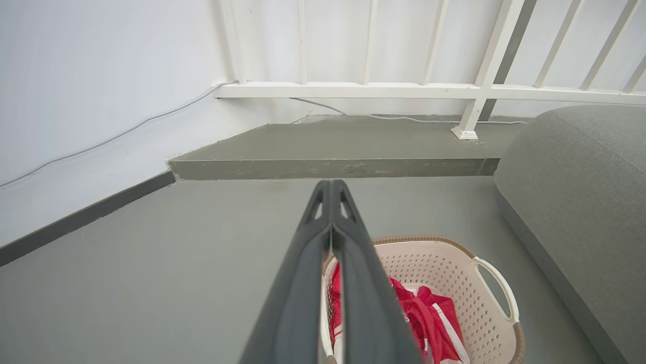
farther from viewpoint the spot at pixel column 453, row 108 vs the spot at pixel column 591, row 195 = spot at pixel column 453, row 108
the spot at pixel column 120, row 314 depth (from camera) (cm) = 48.3
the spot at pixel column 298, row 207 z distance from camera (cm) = 72.5
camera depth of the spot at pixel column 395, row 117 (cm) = 102.8
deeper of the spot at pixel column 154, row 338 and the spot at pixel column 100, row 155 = spot at pixel column 100, row 155
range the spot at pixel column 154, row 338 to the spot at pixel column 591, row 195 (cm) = 82.6
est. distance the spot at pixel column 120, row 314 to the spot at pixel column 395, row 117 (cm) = 104.3
